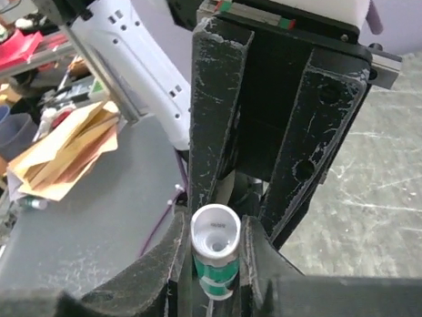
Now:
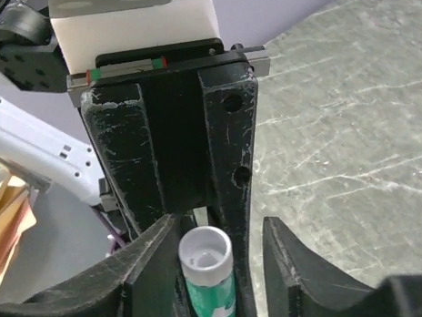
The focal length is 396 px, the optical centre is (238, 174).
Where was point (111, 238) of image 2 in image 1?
[178, 187]
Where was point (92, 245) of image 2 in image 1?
[157, 187]
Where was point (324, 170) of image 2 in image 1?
[408, 200]
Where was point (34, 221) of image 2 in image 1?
[115, 147]
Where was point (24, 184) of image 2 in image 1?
[116, 111]
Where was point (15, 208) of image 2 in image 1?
[102, 129]
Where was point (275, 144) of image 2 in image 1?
[366, 157]
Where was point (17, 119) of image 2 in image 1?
[145, 47]
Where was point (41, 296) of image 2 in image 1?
on the gripper
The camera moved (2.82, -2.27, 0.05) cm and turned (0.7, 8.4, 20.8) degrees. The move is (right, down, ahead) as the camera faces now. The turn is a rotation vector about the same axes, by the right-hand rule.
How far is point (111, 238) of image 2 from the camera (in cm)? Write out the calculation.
Same point in image 1: (178, 187)
Lens distortion: small
Corrected for the turn = (178, 187) rotated by (-0.7, -8.4, -20.8) degrees = (128, 224)
Disparity in x = 128 − 111 = 17 px
Pixels from centre = 128 − 238 = -110 px
Depth = (focal length × move right − pixels from centre × move ahead) ÷ disparity = (396 × 2.82 − (-110) × 0.05) ÷ 17 = (1116.72 − (-5.5)) ÷ 17 = 1122.22 ÷ 17 = 66.0 cm
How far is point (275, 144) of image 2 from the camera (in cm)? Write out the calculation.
Same point in image 1: (366, 157)
Lens distortion: small
Corrected for the turn = (366, 157) rotated by (-0.7, -8.4, -20.8) degrees = (293, 130)
Disparity in x = 293 − 275 = 18 px
Pixels from centre = 293 − 238 = 55 px
Depth = (focal length × move right − pixels from centre × move ahead) ÷ disparity = (396 × 2.82 − 55 × 0.05) ÷ 18 = (1116.72 − 2.75) ÷ 18 = 1113.97 ÷ 18 = 61.9 cm
